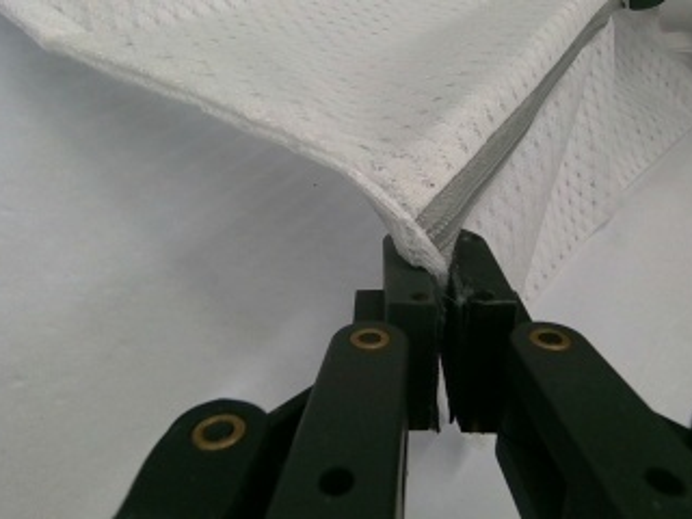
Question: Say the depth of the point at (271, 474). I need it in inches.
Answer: Roughly 2.4 in.

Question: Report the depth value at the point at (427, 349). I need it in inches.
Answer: Roughly 3.2 in.

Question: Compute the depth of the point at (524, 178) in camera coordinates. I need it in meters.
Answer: Roughly 0.159 m.

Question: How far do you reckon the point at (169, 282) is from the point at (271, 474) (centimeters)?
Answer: Roughly 8.4 cm.

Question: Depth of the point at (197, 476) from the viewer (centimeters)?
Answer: Roughly 5.3 cm.

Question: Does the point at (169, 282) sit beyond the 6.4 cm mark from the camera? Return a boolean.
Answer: True

